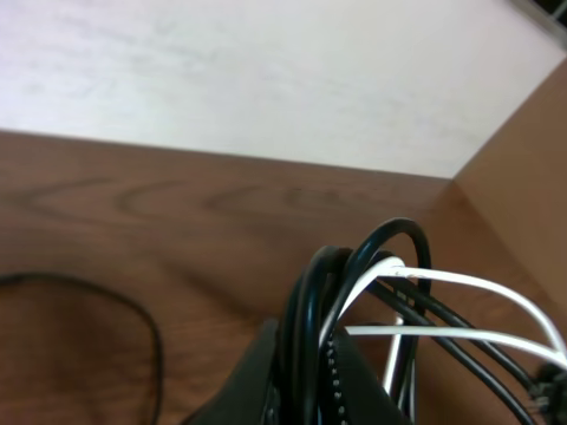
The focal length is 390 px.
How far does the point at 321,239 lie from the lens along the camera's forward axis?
22.07 inches

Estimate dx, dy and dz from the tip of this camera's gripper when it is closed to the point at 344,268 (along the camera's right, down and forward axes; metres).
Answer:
(0.011, -0.020, -0.002)

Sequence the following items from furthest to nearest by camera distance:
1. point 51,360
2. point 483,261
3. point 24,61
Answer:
point 483,261 → point 24,61 → point 51,360

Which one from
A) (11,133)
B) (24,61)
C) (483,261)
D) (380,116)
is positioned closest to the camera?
(24,61)

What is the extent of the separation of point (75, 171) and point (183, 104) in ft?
0.498

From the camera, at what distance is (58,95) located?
0.428 metres

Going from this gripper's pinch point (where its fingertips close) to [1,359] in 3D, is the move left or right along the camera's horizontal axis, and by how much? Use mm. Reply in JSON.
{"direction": "left", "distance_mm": 212}

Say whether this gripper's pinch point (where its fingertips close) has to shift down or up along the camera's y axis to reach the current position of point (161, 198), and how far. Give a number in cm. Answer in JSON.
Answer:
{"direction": "up", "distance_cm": 5.0}

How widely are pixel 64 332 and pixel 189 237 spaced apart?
0.162 m

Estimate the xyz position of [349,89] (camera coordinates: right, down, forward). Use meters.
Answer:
(0.101, -0.190, 0.586)

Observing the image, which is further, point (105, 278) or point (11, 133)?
point (11, 133)

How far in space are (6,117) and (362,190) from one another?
531 millimetres

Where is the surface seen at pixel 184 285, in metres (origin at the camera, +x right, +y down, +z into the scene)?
(-0.102, 0.076, 0.406)

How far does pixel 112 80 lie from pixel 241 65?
15.1 cm

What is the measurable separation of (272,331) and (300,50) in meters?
0.478

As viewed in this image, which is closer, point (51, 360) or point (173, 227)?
point (51, 360)

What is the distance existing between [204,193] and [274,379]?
449 millimetres

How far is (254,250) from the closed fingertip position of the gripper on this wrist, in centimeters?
39.1

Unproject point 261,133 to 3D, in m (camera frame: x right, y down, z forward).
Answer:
(-0.032, -0.120, 0.588)

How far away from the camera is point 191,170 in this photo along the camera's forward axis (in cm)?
53.1

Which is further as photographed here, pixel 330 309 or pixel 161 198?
pixel 161 198

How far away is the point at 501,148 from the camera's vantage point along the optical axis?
85.3cm

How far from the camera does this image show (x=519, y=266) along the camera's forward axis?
0.807 metres

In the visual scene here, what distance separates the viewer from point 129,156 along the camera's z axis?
49.4 cm

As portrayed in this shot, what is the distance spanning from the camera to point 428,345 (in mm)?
510

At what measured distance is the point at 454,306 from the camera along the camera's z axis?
0.596m

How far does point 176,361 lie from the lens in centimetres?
34.8
